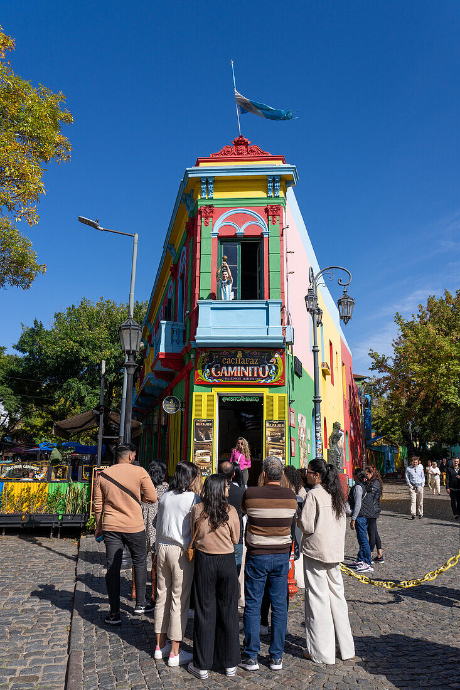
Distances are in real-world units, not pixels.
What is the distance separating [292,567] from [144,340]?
79.6ft

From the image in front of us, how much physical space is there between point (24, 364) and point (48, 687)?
33158 mm

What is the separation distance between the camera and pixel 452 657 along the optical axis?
4863 millimetres

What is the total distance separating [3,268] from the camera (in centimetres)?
1301

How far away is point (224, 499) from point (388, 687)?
1.96 metres

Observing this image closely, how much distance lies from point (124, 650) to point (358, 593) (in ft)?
12.1

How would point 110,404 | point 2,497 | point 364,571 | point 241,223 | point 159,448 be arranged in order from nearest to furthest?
point 364,571
point 2,497
point 241,223
point 159,448
point 110,404

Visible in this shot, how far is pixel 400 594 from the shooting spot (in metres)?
7.25

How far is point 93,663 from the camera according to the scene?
15.2ft

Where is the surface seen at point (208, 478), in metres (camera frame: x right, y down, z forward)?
(-0.20, 1.19, 4.59)

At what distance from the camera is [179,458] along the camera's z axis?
1352 cm

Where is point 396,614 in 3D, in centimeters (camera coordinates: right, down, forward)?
(202, 327, 626)

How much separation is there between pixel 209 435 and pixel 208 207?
5.72 m

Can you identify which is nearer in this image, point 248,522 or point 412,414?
point 248,522

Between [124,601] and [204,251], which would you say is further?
[204,251]

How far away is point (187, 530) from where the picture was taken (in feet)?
15.4

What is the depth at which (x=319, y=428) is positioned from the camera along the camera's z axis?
12023 mm

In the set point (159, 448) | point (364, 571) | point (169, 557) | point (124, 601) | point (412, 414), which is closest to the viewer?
point (169, 557)

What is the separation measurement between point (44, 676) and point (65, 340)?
30016mm

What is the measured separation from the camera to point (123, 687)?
4152mm

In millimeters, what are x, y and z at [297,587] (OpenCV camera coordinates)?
(933, 3371, 7172)

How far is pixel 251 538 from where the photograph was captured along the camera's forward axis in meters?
4.70

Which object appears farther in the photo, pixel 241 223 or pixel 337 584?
pixel 241 223
